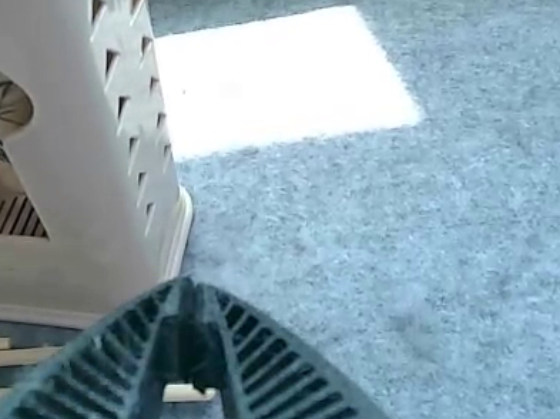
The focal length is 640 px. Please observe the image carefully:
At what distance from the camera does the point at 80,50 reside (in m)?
0.14

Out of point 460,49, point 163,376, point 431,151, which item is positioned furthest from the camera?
point 460,49

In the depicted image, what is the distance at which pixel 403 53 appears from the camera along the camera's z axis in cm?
33.4

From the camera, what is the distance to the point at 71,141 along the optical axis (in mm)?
159

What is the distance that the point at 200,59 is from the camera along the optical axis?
1.095 ft

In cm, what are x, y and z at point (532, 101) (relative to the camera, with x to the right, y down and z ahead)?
(11.9, -5.1, 31.1)

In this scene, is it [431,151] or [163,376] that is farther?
[431,151]

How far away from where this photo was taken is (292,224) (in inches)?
10.57

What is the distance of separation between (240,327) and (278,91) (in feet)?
0.73

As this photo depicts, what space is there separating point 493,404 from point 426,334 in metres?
0.03

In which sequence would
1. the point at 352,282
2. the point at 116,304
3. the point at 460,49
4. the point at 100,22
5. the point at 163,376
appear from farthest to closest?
the point at 460,49 > the point at 352,282 > the point at 116,304 > the point at 100,22 > the point at 163,376

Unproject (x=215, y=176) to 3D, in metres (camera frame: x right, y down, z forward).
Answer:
(-0.029, -0.015, 0.284)

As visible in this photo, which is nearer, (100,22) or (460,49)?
(100,22)

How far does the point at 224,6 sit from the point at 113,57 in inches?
8.36

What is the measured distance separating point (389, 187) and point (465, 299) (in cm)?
5.8

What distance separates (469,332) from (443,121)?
108mm

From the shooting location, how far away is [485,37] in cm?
34.2

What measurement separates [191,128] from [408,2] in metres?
0.15

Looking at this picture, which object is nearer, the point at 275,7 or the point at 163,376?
the point at 163,376

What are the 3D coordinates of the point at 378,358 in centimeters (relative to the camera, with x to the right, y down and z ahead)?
(3.4, 5.2, 23.3)

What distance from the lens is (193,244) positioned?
0.26 m

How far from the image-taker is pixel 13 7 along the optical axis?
0.12 m

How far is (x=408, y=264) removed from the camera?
10.10 inches
